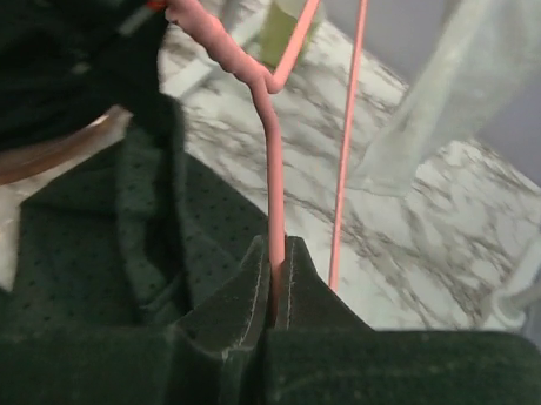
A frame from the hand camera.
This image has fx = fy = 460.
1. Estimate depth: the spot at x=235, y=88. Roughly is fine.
Maybe 28 in.
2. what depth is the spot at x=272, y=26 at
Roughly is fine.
It's 27 in away.
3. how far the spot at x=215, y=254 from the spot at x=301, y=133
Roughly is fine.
Around 12 in, point to point.
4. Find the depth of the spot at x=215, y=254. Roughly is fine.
Estimated at 19 in.
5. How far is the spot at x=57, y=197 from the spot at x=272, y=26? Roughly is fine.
16 in
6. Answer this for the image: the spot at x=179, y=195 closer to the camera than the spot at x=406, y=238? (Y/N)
Y
